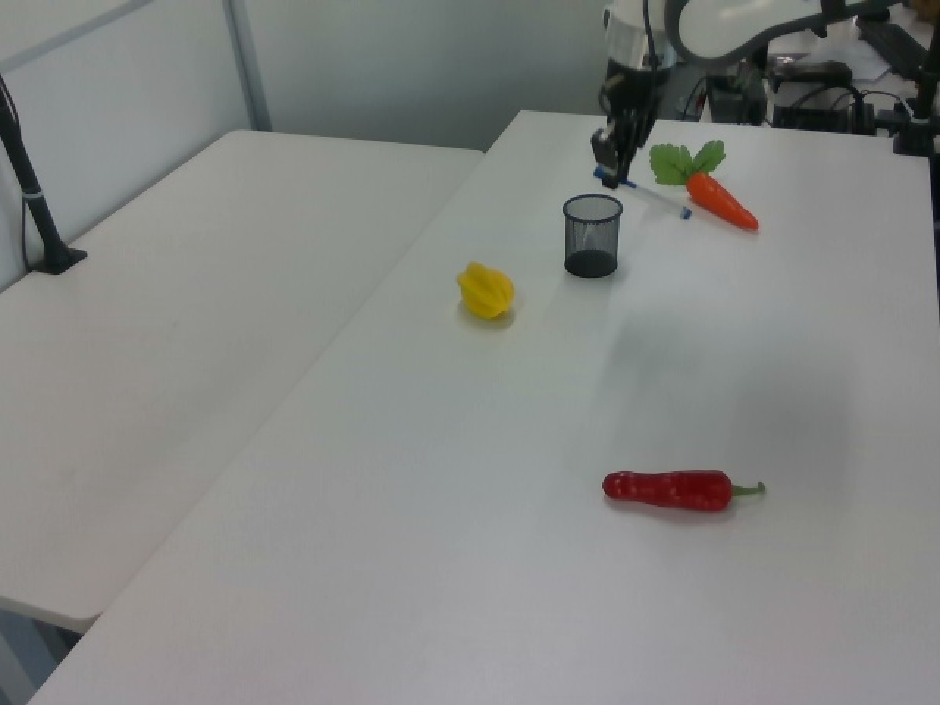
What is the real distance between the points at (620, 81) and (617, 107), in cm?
3.3
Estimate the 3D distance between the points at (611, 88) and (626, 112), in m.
0.035
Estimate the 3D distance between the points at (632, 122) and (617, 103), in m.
0.037
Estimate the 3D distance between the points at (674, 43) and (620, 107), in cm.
16.0
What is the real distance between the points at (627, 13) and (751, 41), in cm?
17.0
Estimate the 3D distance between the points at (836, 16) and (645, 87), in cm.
24.9
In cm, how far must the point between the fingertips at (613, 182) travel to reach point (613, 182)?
2.0
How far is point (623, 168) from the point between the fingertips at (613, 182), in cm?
2.4
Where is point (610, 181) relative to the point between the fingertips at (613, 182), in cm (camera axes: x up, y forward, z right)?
-0.3, -2.6, -0.8
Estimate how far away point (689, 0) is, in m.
0.885
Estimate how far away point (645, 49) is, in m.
1.018
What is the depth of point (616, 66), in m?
1.062
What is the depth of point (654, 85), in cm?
106.1
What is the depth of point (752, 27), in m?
0.877
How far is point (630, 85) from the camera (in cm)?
105.9
